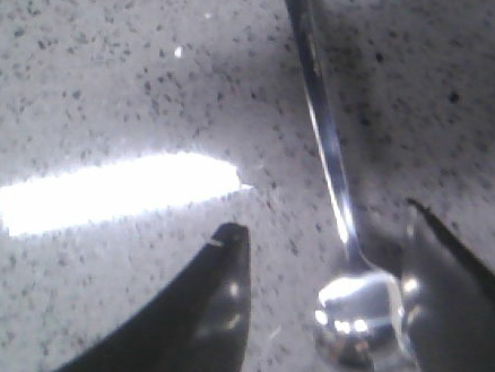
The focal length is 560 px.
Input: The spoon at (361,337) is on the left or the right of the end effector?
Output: Right
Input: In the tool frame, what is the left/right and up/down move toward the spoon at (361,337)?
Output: Right 1.1 cm, down 6.8 cm
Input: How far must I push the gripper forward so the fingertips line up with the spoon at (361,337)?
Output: 5.3 cm
